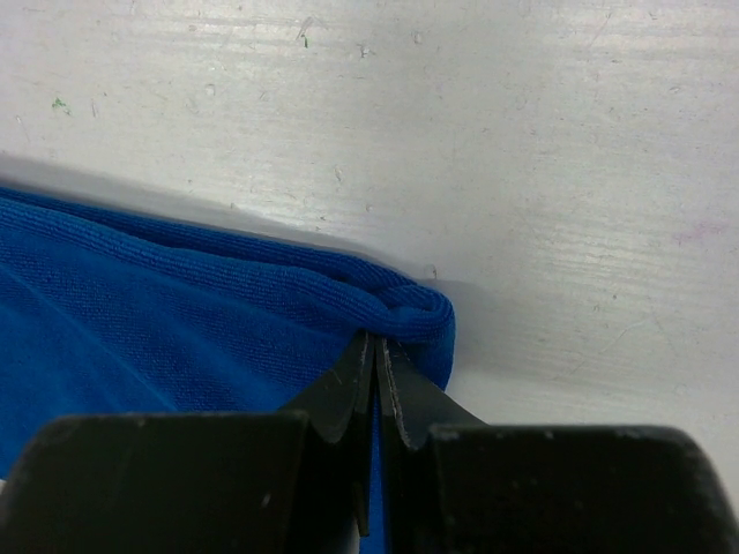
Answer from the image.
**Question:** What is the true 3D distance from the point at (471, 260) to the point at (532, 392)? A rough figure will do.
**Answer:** 54 mm

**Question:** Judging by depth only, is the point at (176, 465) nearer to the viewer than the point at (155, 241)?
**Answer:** Yep

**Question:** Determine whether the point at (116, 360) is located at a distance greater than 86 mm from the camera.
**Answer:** Yep

